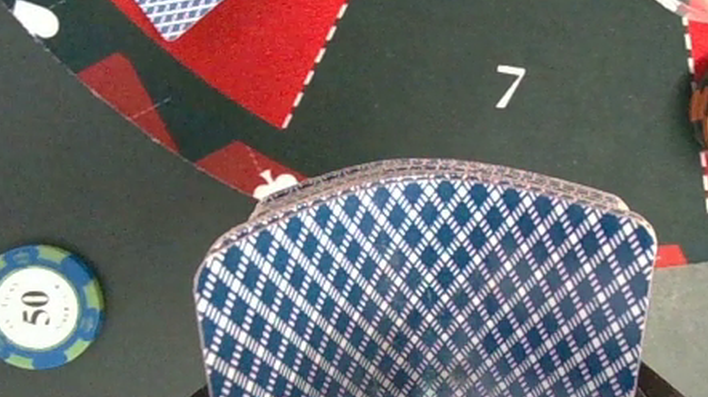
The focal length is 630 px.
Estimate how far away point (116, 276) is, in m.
0.201
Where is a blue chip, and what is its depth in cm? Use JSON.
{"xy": [39, 301], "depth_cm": 19.8}
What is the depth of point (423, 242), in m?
0.078
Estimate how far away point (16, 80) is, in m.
0.195
